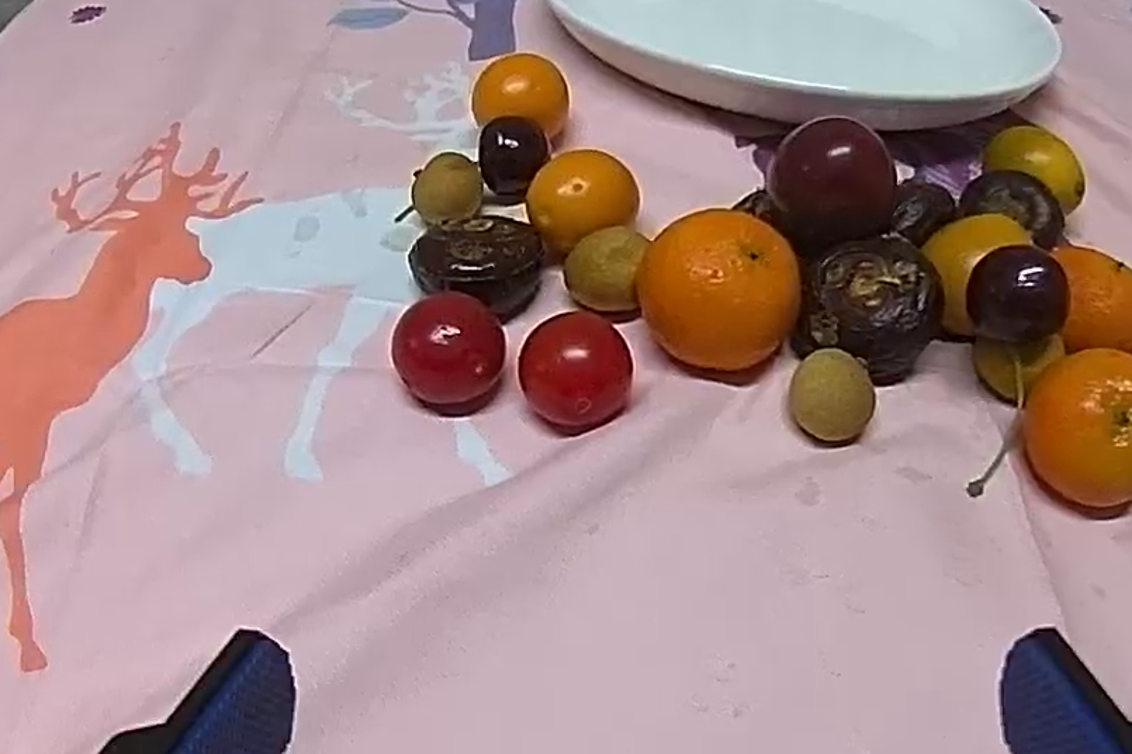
Query: If you counted objects on each side of the photo's vertical midline, which side's count, left or right, would leave out the white oval dish at (785, 16)?
Result: Left
Query: Does the white oval dish at (785, 16) appear somewhere other than left of the photo's centre?
Result: Yes
